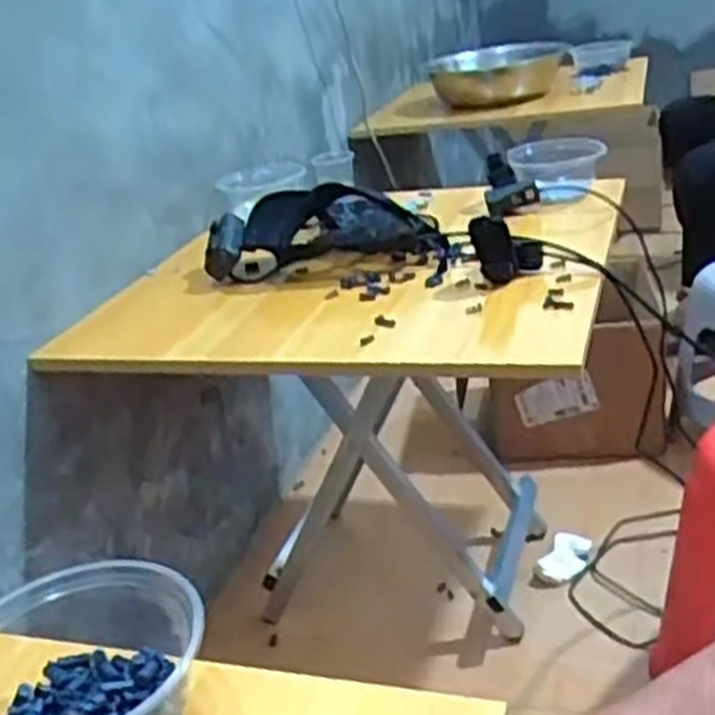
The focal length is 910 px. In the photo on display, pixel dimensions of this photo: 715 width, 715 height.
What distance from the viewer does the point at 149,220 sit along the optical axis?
1171 mm

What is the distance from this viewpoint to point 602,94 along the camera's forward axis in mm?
1811

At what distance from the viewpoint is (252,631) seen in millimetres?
1282

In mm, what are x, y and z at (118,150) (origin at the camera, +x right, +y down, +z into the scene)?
(-294, -255, 1115)

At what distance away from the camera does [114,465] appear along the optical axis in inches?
44.25

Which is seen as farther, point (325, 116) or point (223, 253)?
point (325, 116)

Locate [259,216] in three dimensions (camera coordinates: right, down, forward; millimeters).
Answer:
(-120, -172, 1107)

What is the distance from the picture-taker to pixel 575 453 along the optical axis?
155.6 centimetres

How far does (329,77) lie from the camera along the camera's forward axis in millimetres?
1709

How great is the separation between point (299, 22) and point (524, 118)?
519mm

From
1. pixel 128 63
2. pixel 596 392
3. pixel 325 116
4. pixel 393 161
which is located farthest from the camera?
pixel 393 161

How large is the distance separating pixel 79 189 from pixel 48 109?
3.74 inches

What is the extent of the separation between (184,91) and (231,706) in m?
0.985

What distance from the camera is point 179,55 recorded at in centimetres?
125.4

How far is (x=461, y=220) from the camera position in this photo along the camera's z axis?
1.169 m

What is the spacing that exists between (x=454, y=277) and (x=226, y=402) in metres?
0.499

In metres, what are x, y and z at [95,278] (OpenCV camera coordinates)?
(-0.310, -0.093, 1.070)

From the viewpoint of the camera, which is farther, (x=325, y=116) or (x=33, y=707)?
(x=325, y=116)

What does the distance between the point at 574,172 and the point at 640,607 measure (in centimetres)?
58.8

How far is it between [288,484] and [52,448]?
23.96 inches

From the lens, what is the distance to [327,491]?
1.167 m

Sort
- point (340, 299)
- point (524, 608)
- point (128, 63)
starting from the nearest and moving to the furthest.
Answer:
point (340, 299), point (128, 63), point (524, 608)

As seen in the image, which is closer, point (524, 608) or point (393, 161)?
point (524, 608)
